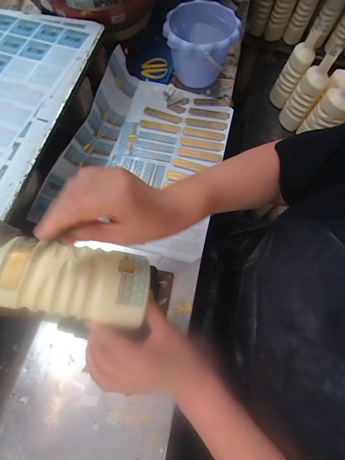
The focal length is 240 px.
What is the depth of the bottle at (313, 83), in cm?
78.7
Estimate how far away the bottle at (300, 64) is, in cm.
84.0
